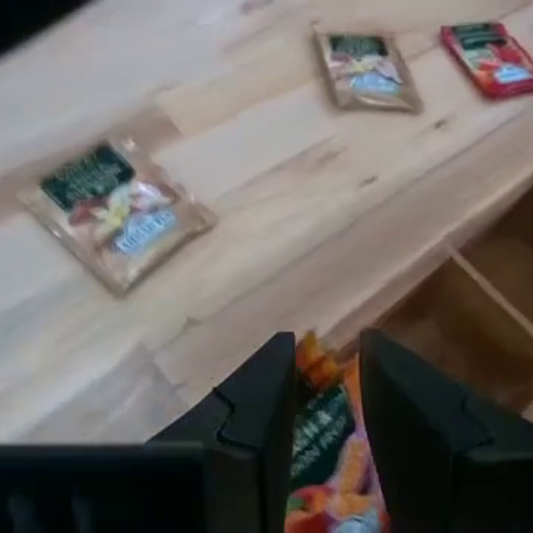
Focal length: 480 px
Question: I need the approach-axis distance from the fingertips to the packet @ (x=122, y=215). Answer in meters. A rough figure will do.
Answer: 0.14m.

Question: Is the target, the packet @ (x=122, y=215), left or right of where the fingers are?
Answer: Left.

